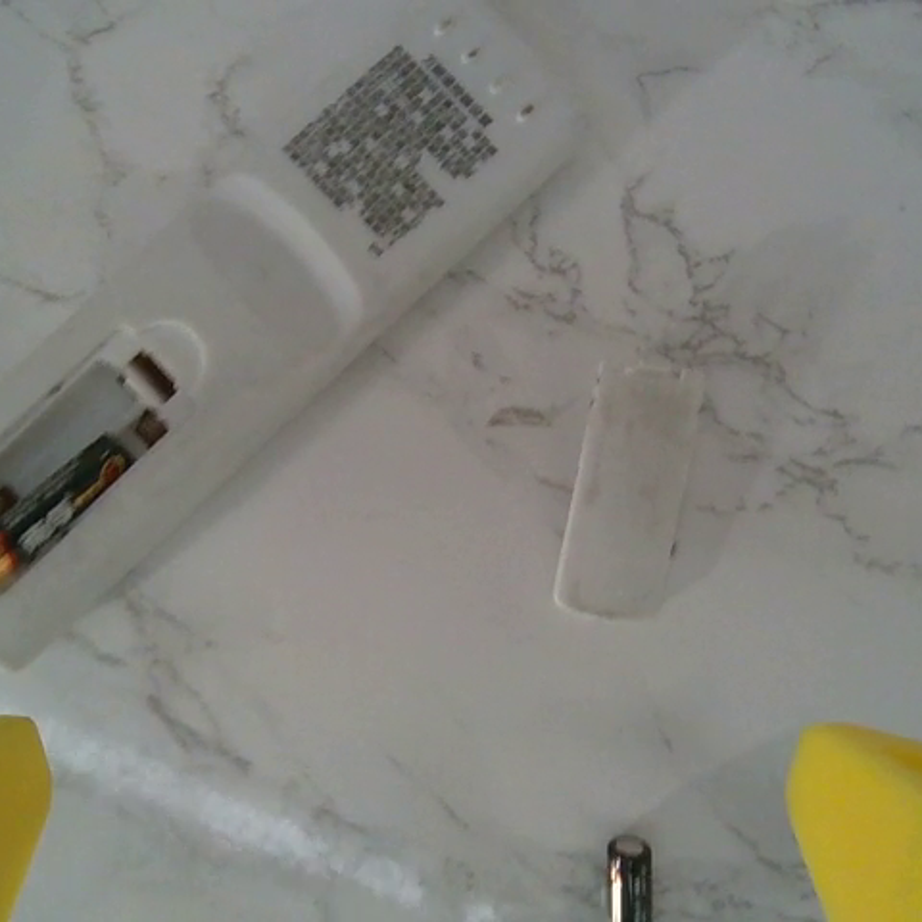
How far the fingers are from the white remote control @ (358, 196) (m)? approx. 0.116 m
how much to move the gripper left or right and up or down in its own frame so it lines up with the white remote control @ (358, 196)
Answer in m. 0.014 m left / 0.057 m up
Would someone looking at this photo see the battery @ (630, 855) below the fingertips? yes
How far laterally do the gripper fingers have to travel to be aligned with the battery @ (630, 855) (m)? 0.049 m right
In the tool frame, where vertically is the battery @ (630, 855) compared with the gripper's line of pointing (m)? 0.083 m down
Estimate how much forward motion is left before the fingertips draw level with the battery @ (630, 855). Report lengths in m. approx. 0.052 m
